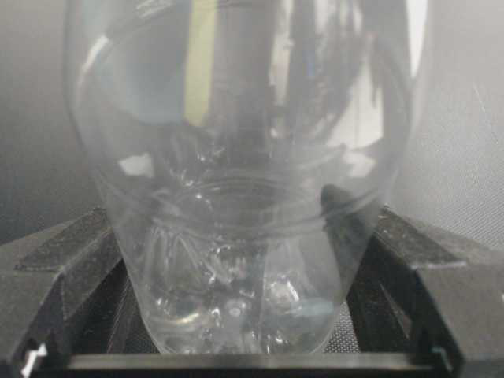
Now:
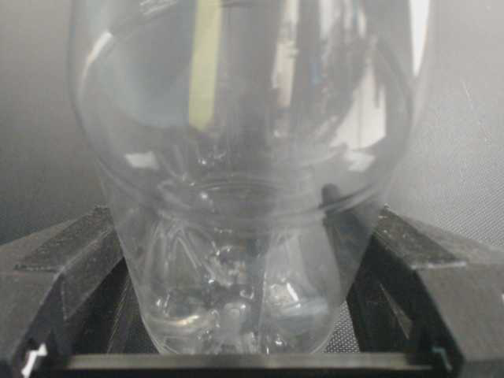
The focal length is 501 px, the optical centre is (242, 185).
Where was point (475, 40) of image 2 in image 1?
[483, 40]
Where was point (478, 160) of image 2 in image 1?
[488, 162]
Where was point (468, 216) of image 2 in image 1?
[479, 220]
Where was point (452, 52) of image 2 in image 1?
[459, 52]
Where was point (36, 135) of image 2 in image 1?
[36, 138]
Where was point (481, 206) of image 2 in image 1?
[492, 210]
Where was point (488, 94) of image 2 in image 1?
[497, 94]
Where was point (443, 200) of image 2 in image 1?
[453, 203]
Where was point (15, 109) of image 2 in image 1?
[15, 112]
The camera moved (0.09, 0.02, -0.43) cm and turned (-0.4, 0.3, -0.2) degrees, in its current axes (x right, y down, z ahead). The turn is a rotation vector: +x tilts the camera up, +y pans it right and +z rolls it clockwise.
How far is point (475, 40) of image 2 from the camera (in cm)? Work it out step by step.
Match in image 1: (483, 40)
Lens distortion: small
Corrected for the turn = (483, 40) rotated by (0.4, -0.3, 0.2) degrees = (481, 37)
Disparity in x = 481 − 475 = 6 px, too small to triangulate
Depth by eye ≈ 23.5 cm
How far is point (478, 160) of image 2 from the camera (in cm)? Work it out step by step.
Match in image 1: (488, 162)
Lens distortion: small
Corrected for the turn = (488, 162) rotated by (0.4, -0.3, 0.2) degrees = (485, 159)
Disparity in x = 485 − 478 = 7 px, too small to triangulate
Depth by eye ≈ 19.6 cm
